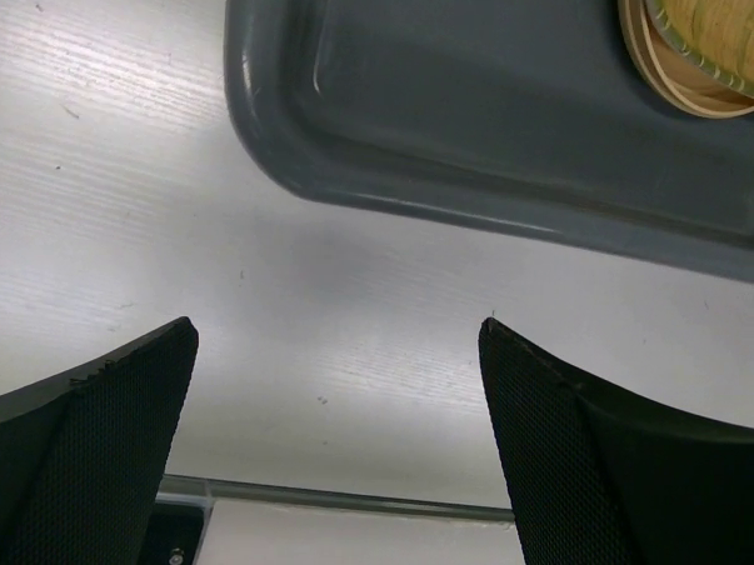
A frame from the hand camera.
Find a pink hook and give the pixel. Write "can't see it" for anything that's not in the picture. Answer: can't see it
Give a pixel on a metal rail, and its distance along the optical axis in centimetres. Write "can't see it" for anything that's not in the picture. Answer: (330,500), 41.7 cm
